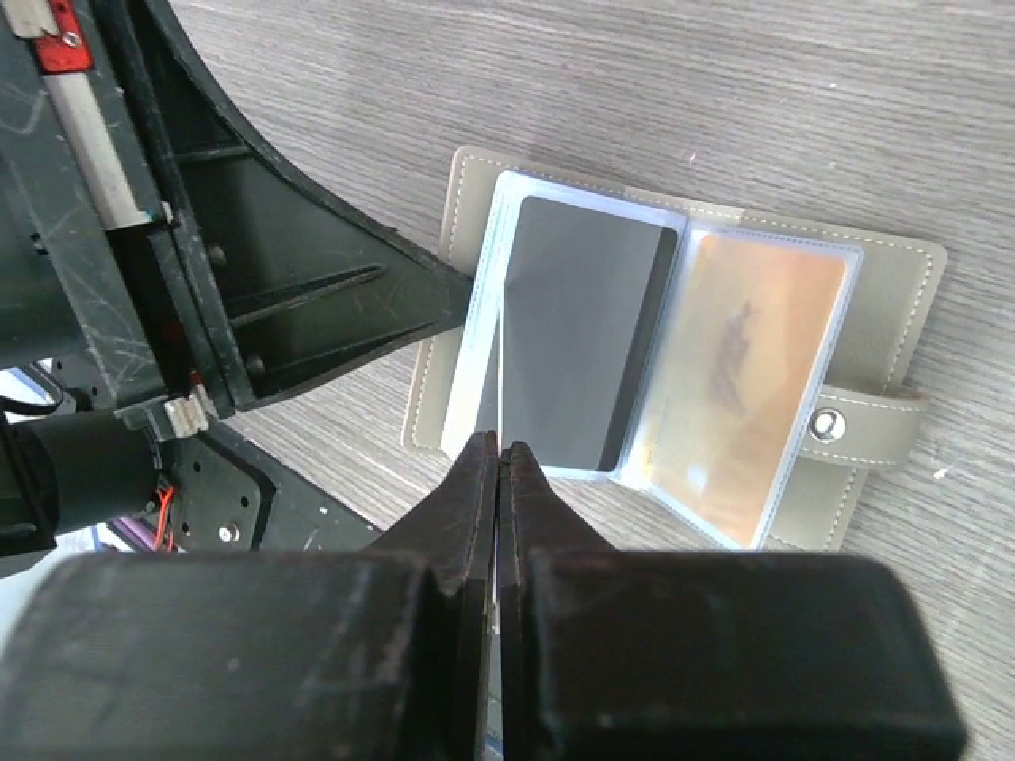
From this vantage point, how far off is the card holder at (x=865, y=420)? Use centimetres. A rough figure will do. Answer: About 17cm.
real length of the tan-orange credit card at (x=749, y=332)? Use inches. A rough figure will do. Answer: Roughly 3in.
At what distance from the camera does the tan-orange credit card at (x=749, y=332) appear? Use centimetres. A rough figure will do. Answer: Roughly 18cm.
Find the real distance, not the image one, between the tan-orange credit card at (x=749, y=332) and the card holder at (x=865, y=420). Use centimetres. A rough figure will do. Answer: Around 4cm, point to point.
